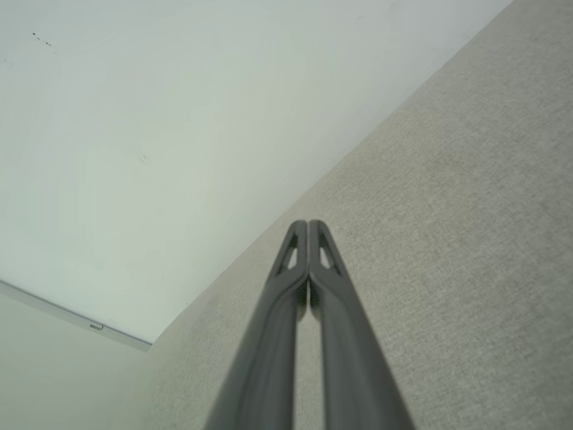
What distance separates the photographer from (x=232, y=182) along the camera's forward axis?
0.704m

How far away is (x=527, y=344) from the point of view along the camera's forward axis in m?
0.141

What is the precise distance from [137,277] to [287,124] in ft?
2.027

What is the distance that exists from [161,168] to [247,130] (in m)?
0.221

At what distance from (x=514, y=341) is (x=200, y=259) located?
2.535ft

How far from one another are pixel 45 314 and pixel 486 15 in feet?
4.553

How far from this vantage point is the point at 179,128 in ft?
2.126

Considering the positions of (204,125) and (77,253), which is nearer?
(204,125)

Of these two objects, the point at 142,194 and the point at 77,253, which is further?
the point at 77,253

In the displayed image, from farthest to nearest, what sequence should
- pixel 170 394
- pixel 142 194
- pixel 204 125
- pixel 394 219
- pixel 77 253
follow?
1. pixel 77 253
2. pixel 142 194
3. pixel 204 125
4. pixel 170 394
5. pixel 394 219

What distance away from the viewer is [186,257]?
0.836 metres

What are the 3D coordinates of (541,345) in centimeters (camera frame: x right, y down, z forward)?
(12.2, 6.3, 13.6)

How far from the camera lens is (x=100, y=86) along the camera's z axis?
61.8 centimetres

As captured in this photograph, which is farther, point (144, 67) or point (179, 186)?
point (179, 186)

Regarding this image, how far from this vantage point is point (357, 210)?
1.094 ft

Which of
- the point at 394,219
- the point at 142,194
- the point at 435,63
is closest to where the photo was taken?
the point at 394,219

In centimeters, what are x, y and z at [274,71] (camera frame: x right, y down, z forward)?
(-2.3, -27.0, 57.5)

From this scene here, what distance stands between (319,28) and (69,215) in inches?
28.86

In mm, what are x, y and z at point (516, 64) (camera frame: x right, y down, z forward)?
(207, -136, 257)

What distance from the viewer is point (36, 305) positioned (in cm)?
96.9

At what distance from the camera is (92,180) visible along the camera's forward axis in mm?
730

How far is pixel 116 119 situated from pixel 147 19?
209 millimetres

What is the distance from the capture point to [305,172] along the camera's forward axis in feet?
2.219
